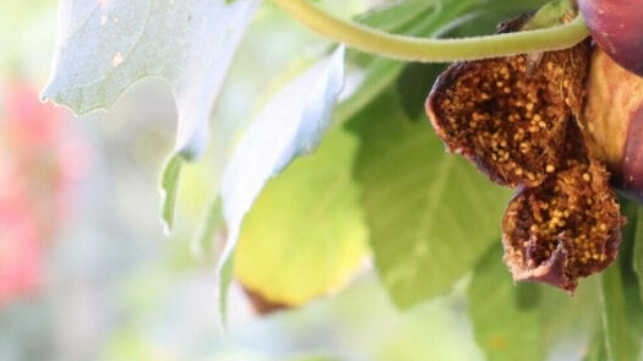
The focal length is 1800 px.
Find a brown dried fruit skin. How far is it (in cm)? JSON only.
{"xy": [534, 158], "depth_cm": 35.6}
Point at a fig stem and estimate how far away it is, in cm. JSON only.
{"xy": [418, 43], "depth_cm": 32.9}
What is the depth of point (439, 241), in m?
0.461
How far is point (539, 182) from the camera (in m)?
0.356
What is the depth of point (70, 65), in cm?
35.2
